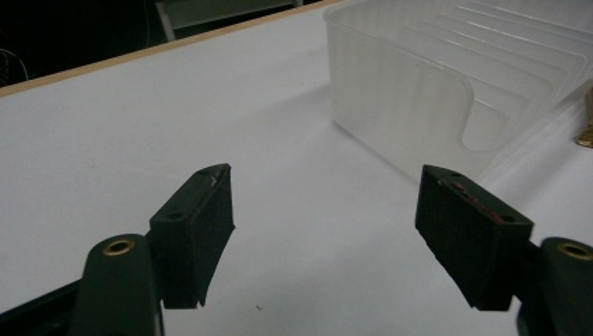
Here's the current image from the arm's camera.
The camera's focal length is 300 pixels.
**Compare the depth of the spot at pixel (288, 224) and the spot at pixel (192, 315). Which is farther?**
the spot at pixel (288, 224)

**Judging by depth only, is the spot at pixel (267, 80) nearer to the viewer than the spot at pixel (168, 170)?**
no

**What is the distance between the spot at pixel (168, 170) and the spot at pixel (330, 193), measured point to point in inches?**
roughly 5.1 inches

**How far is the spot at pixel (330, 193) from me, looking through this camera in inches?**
roughly 8.7 inches

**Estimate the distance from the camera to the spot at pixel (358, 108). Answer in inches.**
roughly 9.1 inches

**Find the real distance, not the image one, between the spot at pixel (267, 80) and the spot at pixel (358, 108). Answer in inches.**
roughly 5.5 inches

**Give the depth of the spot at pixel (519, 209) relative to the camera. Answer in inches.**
roughly 8.1 inches

